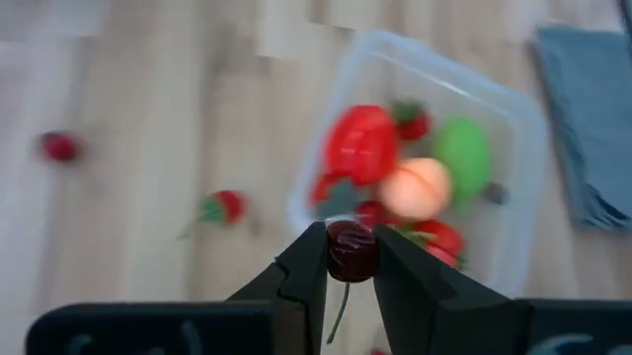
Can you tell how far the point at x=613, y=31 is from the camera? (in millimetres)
Around 396mm.
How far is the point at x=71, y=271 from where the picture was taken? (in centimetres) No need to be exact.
It's about 22cm away.
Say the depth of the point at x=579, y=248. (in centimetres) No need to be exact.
31cm or so.
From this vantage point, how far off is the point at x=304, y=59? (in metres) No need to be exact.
Close to 0.30m.
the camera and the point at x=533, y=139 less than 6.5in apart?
No
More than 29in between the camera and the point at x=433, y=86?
No
